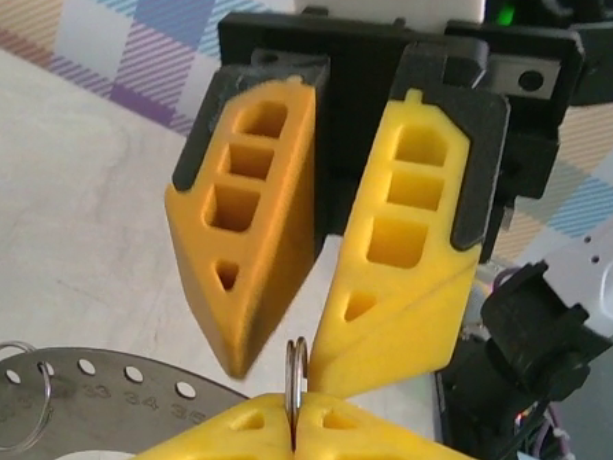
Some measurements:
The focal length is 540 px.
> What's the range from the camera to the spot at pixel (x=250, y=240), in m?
0.105 m
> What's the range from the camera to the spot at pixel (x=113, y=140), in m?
0.574 m
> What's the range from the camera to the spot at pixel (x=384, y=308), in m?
0.096 m
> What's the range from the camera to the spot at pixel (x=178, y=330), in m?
0.420 m
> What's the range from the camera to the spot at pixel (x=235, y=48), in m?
0.143 m
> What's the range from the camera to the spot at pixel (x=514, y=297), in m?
0.442 m
